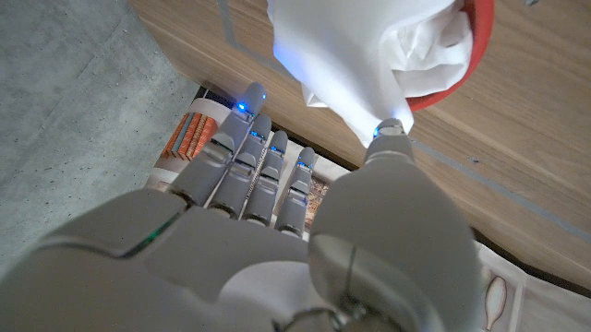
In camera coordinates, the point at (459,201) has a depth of 17.1 inches.
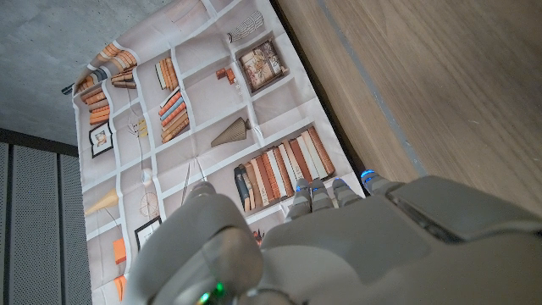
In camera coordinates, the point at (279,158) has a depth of 19.9 inches.
